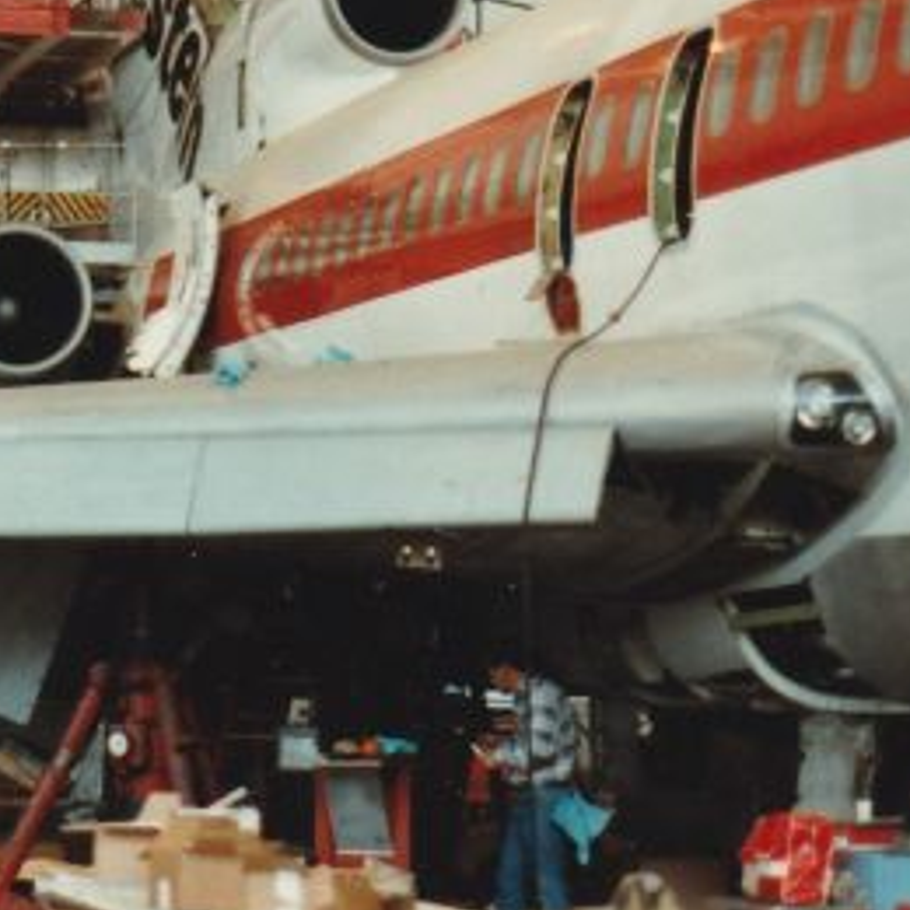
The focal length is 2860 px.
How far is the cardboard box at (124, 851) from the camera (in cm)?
877.3
